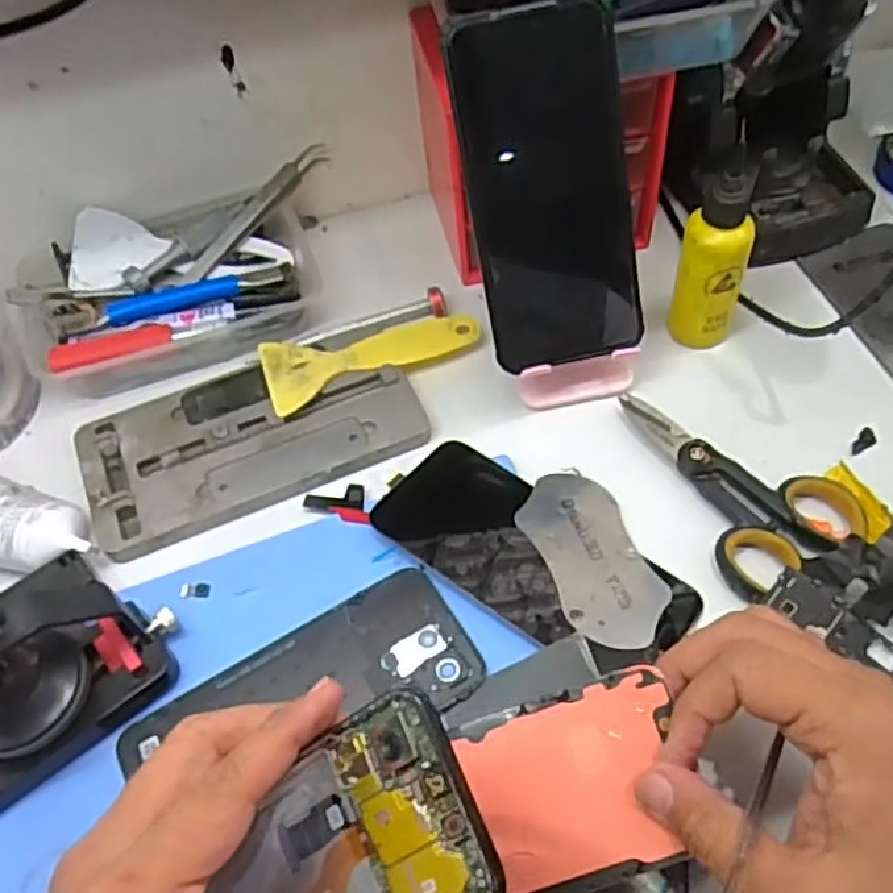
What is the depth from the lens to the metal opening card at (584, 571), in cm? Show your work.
Edges: (540, 478), (647, 648)
Actual size across the line of sight ~ 9.9 cm
Apparent size = sqrt((647 - 540)**2 + (648 - 478)**2) = 201 px
Focal length ~ 830 px
Distance = focal length * actual size / apparent size = 830 * 9.9 / 201 = 40.9 cm
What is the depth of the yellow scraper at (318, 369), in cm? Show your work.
Edges: (263, 376), (480, 341)
Actual size across the line of sight ~ 12.6 cm
Apparent size = sqrt((480 - 263)**2 + (376 - 341)**2) = 220 px
Distance = focal length * actual size / apparent size = 830 * 12.6 / 220 = 47.5 cm
